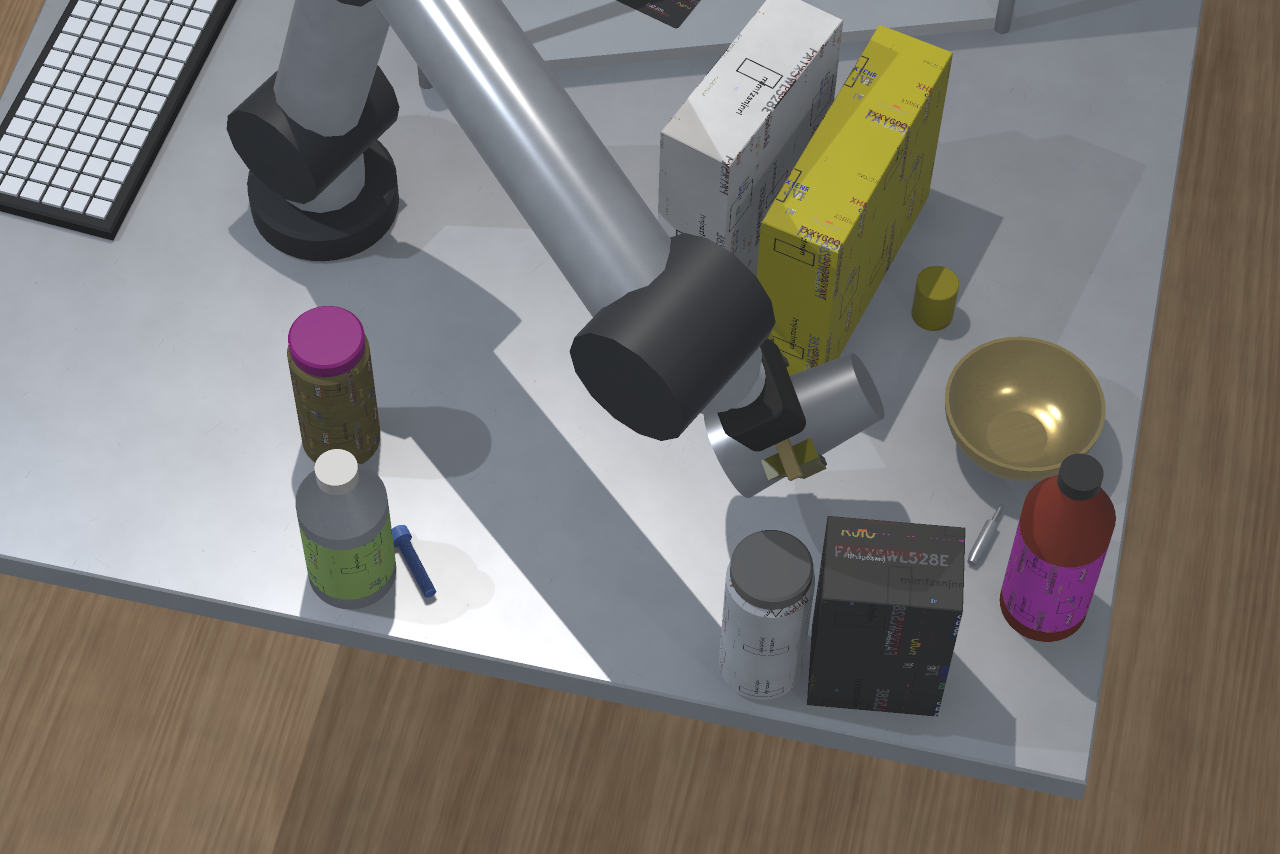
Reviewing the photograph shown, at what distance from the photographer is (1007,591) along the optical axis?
6.373ft

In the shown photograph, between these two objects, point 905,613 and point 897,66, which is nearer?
point 905,613

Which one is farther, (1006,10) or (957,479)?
(1006,10)

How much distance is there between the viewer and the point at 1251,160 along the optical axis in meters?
3.360

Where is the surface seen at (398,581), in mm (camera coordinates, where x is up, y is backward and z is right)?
(-115, -1977, -179)

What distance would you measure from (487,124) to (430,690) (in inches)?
51.74

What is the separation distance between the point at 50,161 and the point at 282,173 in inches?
9.03

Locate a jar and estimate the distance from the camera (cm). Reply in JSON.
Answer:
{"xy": [766, 614], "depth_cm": 181.7}

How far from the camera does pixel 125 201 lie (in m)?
2.147

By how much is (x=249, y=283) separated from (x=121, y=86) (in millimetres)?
222

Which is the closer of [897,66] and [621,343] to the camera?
[621,343]

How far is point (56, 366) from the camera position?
207.6cm

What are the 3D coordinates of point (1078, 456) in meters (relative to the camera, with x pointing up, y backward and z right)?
(-0.020, -1.825, 0.300)

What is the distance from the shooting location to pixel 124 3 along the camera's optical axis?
225.5 cm

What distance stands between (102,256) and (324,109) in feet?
0.861

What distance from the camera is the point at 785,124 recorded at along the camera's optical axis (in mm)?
1973

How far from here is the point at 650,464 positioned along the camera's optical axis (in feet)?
6.676

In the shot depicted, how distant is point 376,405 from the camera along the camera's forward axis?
2.000 metres
